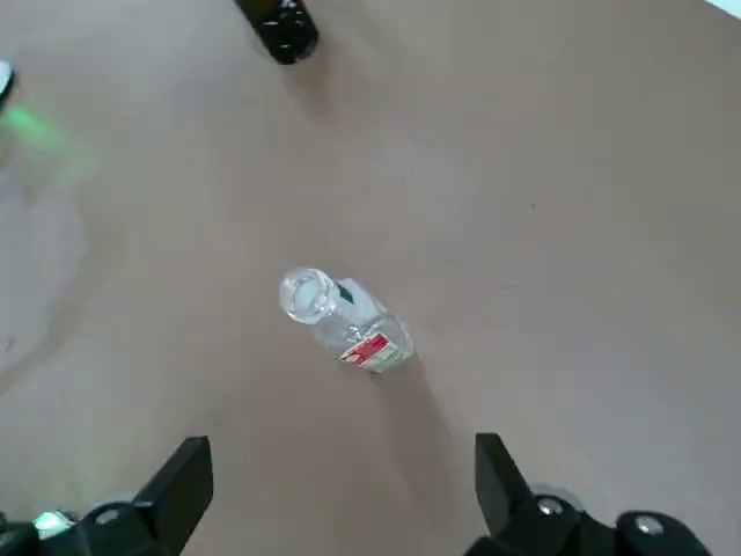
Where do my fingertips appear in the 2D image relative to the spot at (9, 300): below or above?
below
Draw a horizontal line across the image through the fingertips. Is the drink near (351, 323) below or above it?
above
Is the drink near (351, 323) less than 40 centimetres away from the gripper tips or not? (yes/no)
yes
